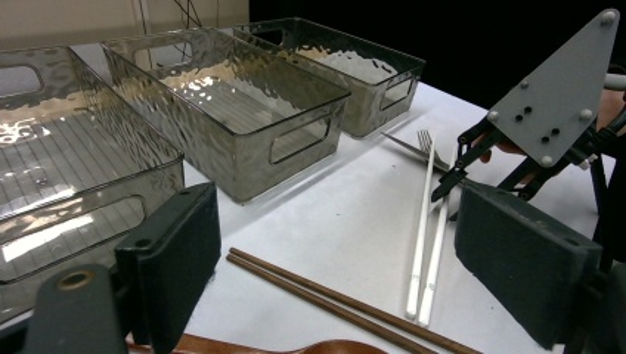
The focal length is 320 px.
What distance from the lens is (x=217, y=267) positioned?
0.24 metres

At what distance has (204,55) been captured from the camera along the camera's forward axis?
0.47 m

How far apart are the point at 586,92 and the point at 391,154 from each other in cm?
22.1

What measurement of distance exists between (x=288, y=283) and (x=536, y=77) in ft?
0.73

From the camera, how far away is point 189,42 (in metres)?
0.45

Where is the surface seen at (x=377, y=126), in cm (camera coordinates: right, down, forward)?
(8.8, -7.0, 43.8)

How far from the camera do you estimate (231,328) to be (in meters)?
0.21

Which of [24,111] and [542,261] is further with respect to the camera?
[24,111]

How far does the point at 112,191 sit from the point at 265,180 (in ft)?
0.44

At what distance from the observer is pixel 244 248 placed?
0.26 m

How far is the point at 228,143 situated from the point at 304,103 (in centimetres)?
15.8

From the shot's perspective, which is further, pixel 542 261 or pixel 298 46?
pixel 298 46

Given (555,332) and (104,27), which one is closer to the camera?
(555,332)

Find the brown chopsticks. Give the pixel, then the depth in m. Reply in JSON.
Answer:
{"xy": [332, 294], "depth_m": 0.238}

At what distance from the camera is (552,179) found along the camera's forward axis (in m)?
0.41

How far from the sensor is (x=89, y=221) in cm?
25.8

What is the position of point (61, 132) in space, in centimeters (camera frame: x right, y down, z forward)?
(-27.4, -5.0, 34.6)

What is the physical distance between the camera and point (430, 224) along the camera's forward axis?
31.4cm
